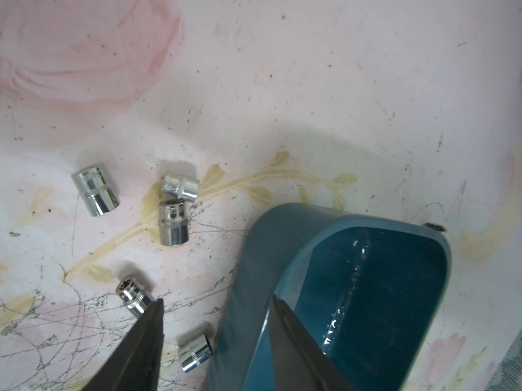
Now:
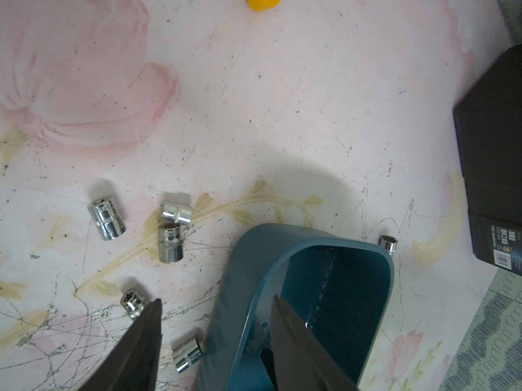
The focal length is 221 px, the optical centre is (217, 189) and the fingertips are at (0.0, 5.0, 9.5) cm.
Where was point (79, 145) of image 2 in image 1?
[61, 99]
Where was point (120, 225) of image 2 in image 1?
[112, 198]
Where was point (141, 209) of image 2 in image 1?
[138, 182]
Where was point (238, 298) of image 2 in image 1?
[255, 289]
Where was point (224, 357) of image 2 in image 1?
[238, 356]
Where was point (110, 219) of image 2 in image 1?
[97, 190]
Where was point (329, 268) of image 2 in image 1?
[361, 259]
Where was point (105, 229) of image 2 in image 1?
[93, 202]
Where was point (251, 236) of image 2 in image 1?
[270, 217]
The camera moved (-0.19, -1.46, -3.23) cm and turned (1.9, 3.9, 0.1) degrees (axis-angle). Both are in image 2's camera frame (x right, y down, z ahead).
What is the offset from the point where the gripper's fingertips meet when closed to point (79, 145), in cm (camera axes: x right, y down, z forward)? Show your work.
In image 1: (61, 99)
Lens distortion: small
Corrected for the turn = (61, 99) rotated by (-1.9, -3.9, -0.1) degrees = (39, 103)
Parallax in y = 103 - 145 = -42 px
Pixels from centre = 103 - 189 = -86 px
Depth = (focal length × move down - pixels from centre × move ahead) / parallax = (221 × (-1.46) - (-86) × (-3.23)) / (-42) = (-322.66 - 277.78) / (-42) = -600.44 / (-42) = 14.3 cm
Right of the camera = (x - centre x) × depth / focal length = (79 - 217) × 14.3 / 221 = -8.9 cm
Down from the camera = (y - centre y) × depth / focal length = (145 - 189) × 14.3 / 221 = -2.8 cm
Offset = (right, down, depth) - fingertips = (-8.9, -2.8, 14.3) - (0.0, 5.0, 9.5) = (-8.9, -7.8, 4.8) cm
If I closed now, would that point be between the fingertips? no
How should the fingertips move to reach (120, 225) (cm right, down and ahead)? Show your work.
In image 1: (112, 198)
Lens distortion: small
Corrected for the turn = (112, 198) rotated by (-1.9, -3.9, -0.1) degrees = (93, 206)
Parallax in x = 93 - 120 = -27 px
Pixels from centre = 93 - 217 = -124 px
Depth = (focal length × move right - pixels from centre × move ahead) / parallax = (221 × (-0.19) - (-124) × (-3.23)) / (-27) = (-41.99 - 400.52) / (-27) = -442.51 / (-27) = 16.4 cm
Right of the camera ≈ -7.2 cm
Down from the camera ≈ 2.5 cm
Offset = (right, down, depth) - fingertips = (-7.2, 2.5, 16.4) - (0.0, 5.0, 9.5) = (-7.2, -2.5, 6.9) cm
If I closed now, would that point be between the fingertips? no
